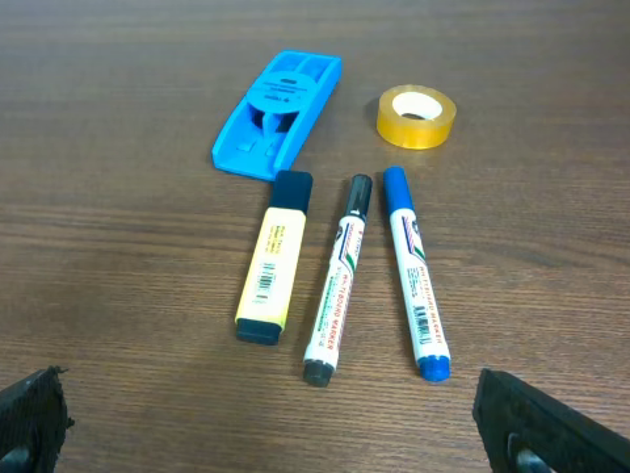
In this image, the depth of the yellow highlighter is roughly twenty-three centimetres.
The estimated distance from the black-capped marker at pixel (336, 279) to the yellow highlighter at pixel (276, 256) is three centimetres.
Looking through the camera, the blue-capped marker at pixel (414, 273) is about twenty-three centimetres away.
